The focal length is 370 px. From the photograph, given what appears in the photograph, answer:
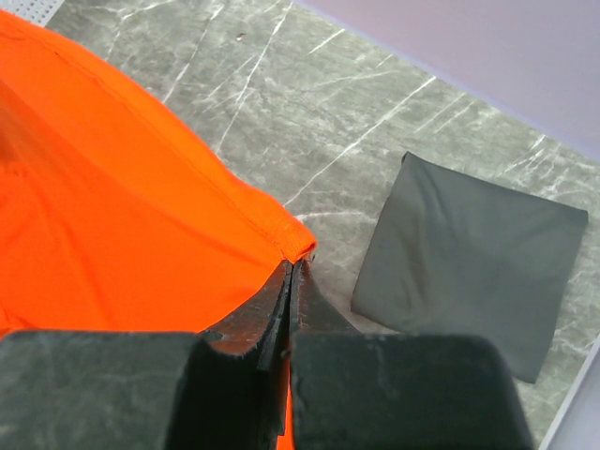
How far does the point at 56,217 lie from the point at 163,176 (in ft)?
0.306

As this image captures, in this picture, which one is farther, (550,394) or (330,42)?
(330,42)

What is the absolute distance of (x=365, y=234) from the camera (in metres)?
0.466

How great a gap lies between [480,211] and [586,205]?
0.453 feet

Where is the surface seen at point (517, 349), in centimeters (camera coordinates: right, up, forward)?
(23.2, -13.9, 40.2)

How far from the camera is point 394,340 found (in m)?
0.034

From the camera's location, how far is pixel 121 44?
558 millimetres

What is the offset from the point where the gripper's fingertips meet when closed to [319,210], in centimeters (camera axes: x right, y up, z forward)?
(2.1, 3.5, 32.8)

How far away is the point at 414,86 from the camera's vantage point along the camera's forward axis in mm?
504

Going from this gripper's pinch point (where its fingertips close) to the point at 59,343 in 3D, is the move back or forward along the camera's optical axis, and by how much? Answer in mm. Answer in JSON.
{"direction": "back", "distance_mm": 115}

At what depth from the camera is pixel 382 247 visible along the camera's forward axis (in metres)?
0.446

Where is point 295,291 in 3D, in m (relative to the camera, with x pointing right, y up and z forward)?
(-0.003, -0.020, 0.107)

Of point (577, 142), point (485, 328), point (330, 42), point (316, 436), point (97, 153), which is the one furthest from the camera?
point (330, 42)

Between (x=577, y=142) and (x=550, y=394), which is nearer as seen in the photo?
(x=550, y=394)

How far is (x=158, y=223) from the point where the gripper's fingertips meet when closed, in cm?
14.0

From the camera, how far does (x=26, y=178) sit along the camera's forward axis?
0.893ft

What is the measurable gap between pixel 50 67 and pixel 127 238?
0.490 feet

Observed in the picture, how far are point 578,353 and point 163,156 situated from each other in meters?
0.483

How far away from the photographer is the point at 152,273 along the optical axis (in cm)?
24.9

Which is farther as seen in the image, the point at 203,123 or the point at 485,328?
the point at 203,123

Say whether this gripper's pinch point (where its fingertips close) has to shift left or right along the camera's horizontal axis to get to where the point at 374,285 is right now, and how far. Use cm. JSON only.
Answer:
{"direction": "right", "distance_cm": 8.5}

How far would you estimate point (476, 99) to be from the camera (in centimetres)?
49.3

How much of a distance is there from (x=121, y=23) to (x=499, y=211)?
0.611m

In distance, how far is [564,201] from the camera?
456 millimetres

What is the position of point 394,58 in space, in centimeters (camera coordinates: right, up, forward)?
(12.2, 23.2, 51.6)

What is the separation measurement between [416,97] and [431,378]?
52.4cm

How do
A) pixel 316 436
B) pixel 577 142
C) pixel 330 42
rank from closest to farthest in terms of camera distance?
pixel 316 436, pixel 577 142, pixel 330 42
